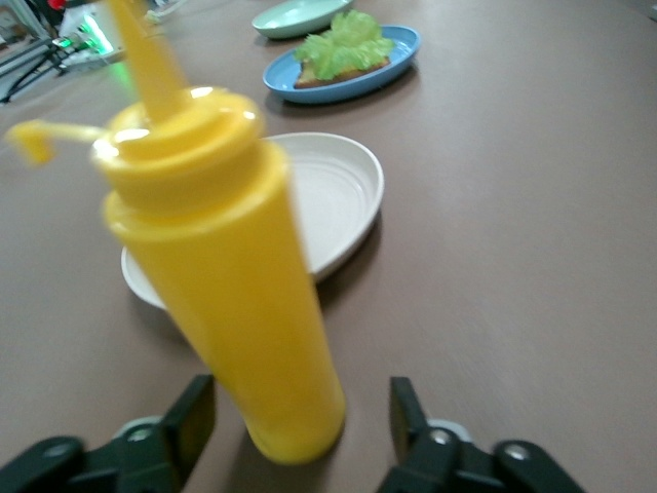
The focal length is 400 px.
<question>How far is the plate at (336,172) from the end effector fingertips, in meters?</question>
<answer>Approx. 0.202 meters</answer>
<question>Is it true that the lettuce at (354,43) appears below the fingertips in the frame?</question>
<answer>No</answer>
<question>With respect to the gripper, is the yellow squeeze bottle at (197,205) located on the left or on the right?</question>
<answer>Left</answer>
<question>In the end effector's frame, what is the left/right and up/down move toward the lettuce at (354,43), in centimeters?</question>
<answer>4.2 centimeters to the right, 26.5 centimeters up</answer>
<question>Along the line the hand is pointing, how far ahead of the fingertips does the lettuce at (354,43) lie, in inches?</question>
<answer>Approx. 13.2 inches</answer>
